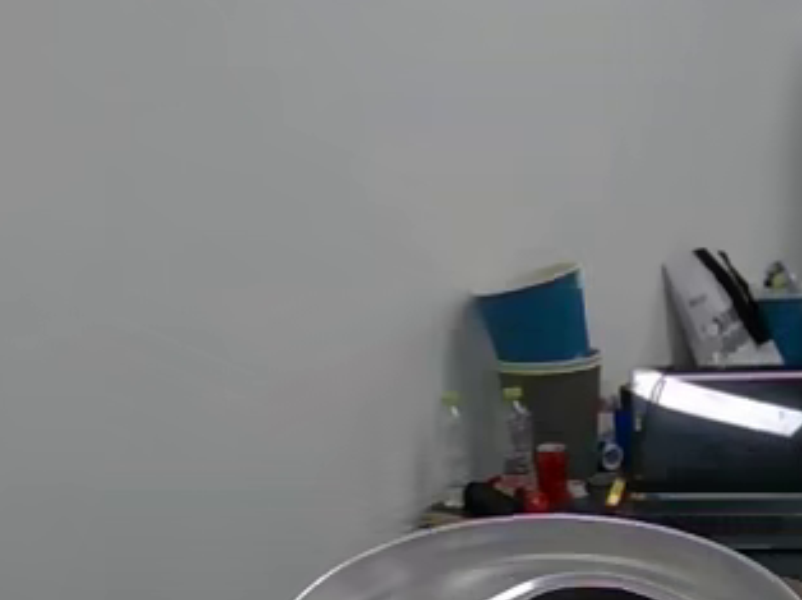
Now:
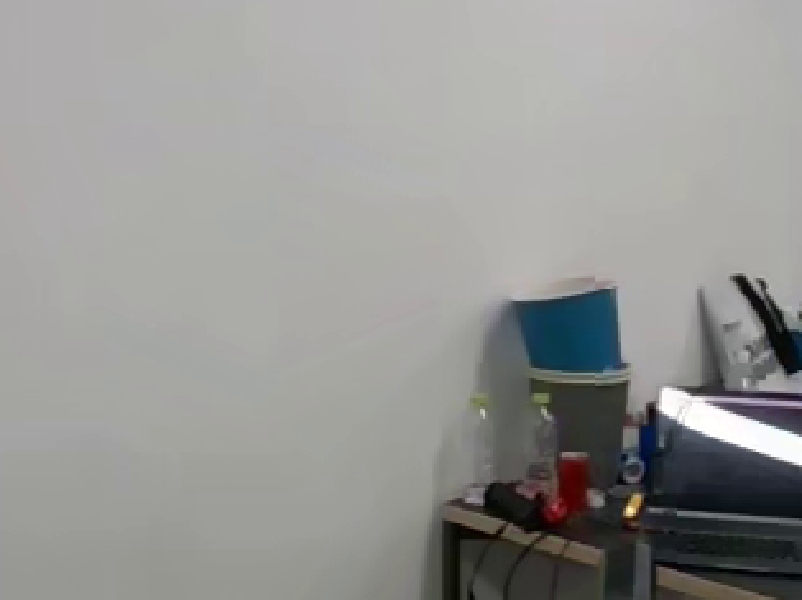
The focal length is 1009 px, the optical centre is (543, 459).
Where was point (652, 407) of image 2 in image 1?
[625, 390]
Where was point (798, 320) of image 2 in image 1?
[763, 288]
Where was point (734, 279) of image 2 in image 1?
[696, 253]
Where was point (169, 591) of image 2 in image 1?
out of view
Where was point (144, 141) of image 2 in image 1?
[76, 164]
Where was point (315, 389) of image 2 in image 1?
[280, 404]
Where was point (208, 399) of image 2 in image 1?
[169, 426]
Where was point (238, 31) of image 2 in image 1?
[165, 41]
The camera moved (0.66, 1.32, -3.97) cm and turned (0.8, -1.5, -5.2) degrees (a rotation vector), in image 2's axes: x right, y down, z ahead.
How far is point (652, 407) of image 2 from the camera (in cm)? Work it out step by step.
Same point in image 1: (625, 390)
Lens distortion: small
Corrected for the turn = (625, 390) rotated by (-0.8, 1.5, 5.2) degrees = (657, 413)
Disparity in y = 413 - 407 = 6 px, too small to triangulate
Estimated depth ~ 197.5 cm
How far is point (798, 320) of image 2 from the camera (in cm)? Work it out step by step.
Same point in image 1: (763, 288)
Lens distortion: small
Corrected for the turn = (763, 288) rotated by (-0.8, 1.5, 5.2) degrees = (804, 323)
Disparity in x = 804 - 798 = 6 px, too small to triangulate
Estimated depth ~ 267.5 cm
